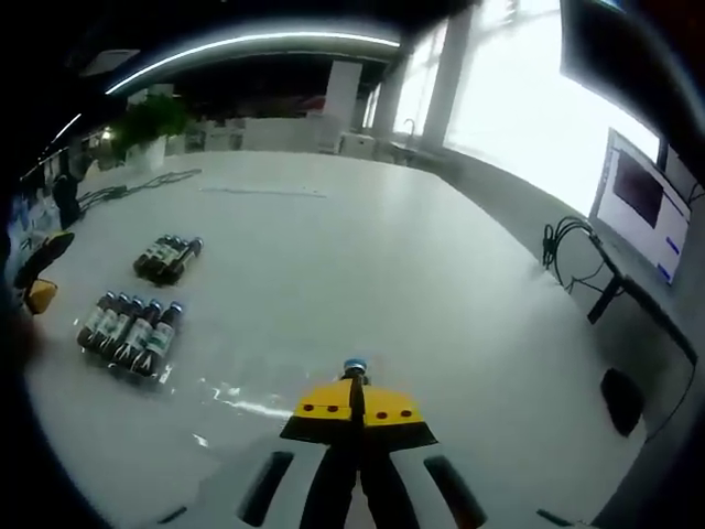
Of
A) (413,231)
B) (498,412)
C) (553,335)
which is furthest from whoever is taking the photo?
(413,231)

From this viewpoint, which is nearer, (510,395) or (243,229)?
(510,395)

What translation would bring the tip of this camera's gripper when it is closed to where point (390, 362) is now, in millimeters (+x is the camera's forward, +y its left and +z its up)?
(39, -8, -13)

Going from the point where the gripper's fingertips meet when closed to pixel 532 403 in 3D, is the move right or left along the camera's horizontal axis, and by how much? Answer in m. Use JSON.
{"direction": "right", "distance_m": 0.136}

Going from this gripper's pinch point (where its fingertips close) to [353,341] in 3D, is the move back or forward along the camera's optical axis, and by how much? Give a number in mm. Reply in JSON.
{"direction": "forward", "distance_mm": 50}

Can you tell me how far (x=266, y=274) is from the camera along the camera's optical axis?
22.0 centimetres

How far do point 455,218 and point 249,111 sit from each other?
14.895 feet

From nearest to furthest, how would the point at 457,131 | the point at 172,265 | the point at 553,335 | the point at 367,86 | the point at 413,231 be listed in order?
1. the point at 172,265
2. the point at 553,335
3. the point at 413,231
4. the point at 457,131
5. the point at 367,86

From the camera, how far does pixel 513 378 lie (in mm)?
162

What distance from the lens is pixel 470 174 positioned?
4.300 ft

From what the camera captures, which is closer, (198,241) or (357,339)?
(357,339)

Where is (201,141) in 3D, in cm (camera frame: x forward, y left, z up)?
(279.1, 279.5, 221.7)

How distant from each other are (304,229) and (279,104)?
450.2 cm

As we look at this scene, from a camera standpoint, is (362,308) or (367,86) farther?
(367,86)

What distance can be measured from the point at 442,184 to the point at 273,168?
615 millimetres

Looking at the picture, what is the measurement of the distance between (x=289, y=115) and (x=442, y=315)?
181.05 inches

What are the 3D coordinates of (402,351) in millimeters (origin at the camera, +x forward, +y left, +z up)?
(177, -30, -64)

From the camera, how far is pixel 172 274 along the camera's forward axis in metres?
0.173

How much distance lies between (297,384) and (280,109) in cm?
469.4

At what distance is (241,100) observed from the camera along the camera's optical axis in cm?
299.5

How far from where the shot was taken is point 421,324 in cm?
20.5

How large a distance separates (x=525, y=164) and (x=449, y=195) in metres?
0.608

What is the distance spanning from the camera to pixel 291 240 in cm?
28.2

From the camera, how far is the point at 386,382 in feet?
0.495

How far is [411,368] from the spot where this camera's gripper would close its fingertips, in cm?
4.7

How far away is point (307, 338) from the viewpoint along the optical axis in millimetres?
170

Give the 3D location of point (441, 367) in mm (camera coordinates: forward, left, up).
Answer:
(168, -61, -77)
